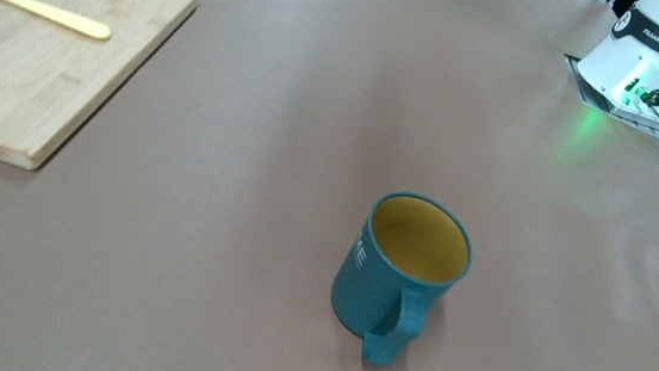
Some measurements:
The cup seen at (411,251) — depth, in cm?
roughly 36.9 cm
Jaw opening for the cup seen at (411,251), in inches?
roughly 2.7 in
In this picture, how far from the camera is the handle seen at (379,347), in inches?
roughly 13.0 in
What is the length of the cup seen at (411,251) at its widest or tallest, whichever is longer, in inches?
roughly 4.7 in
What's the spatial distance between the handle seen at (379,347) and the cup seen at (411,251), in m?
roughly 0.082 m
